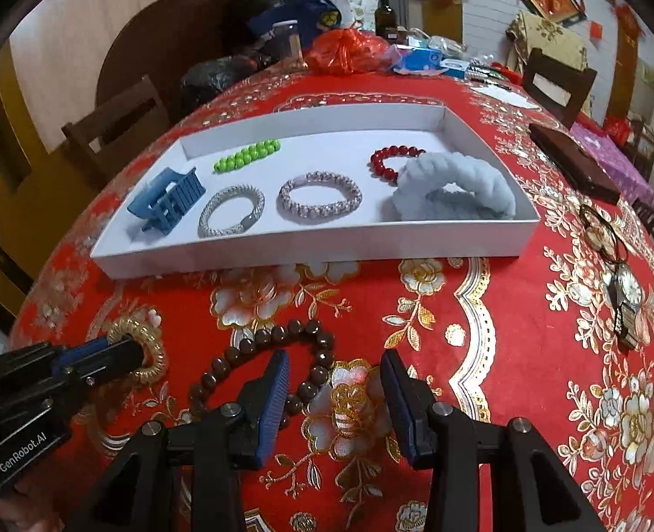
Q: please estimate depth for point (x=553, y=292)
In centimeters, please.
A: 13.3
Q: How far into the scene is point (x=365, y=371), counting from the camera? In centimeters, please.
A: 12.3
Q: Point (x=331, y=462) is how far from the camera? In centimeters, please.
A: 9.7
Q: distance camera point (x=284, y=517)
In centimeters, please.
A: 8.0
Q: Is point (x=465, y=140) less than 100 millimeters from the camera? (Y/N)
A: N
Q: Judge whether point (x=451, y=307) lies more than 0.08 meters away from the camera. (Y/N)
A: Y
